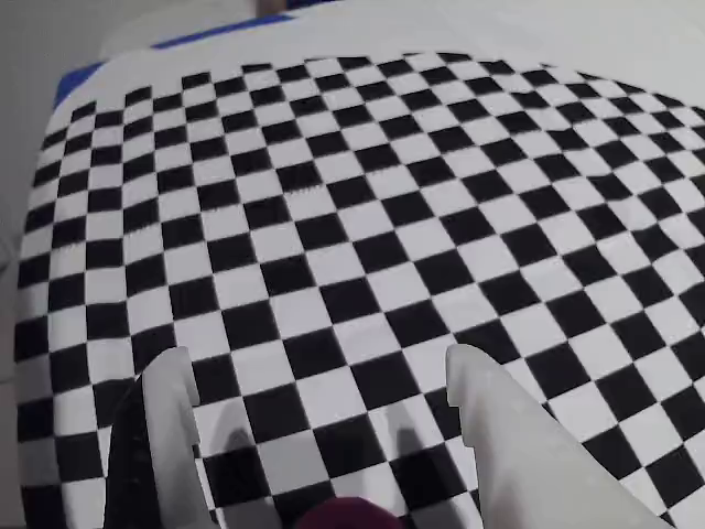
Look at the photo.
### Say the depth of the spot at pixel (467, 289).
24.5 cm

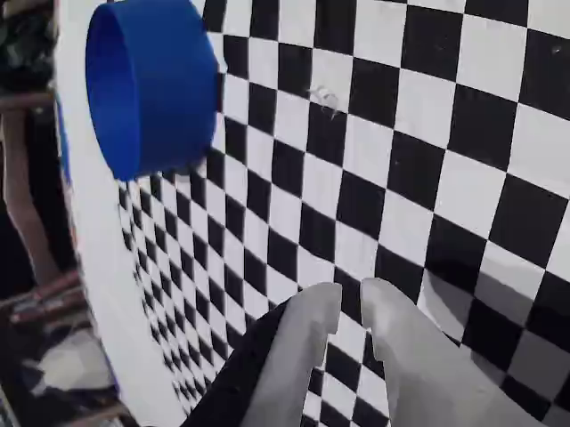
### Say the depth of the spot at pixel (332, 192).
17.9 cm

